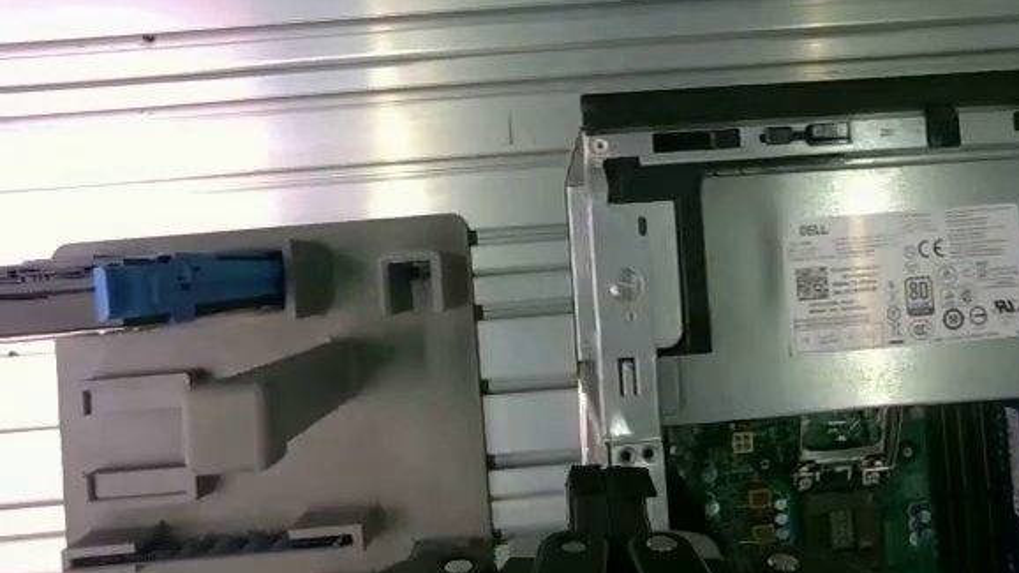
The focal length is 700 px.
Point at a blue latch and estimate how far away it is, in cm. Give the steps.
Pixel: (182, 284)
Edges: (188, 252), (190, 319)
Span in the image = √((190 − 188)² + (319 − 252)²) = 67 px
Physical span ≈ 2.4 cm
Distance = focal length × physical span / span in the image = 700 × 2.4 / 67 = 25.1 cm
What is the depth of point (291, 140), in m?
0.376
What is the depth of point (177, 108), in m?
0.376
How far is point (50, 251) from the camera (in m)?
0.371
